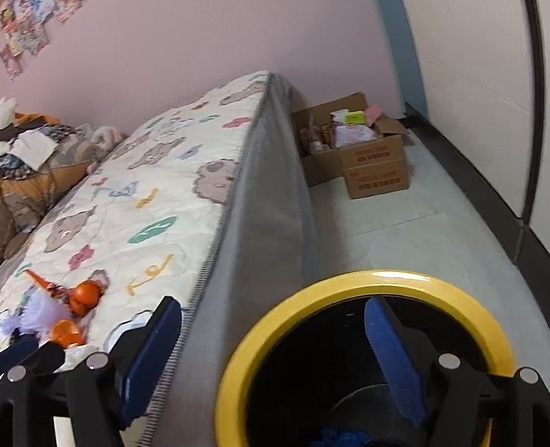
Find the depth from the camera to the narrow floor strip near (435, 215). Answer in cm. 106.5 centimeters.
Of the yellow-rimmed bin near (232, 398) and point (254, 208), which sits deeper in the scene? Point (254, 208).
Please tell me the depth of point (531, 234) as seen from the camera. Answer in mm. 605 millimeters.
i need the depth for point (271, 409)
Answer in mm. 297 millimeters.
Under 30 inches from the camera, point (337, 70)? No.
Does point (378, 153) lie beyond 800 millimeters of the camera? Yes.
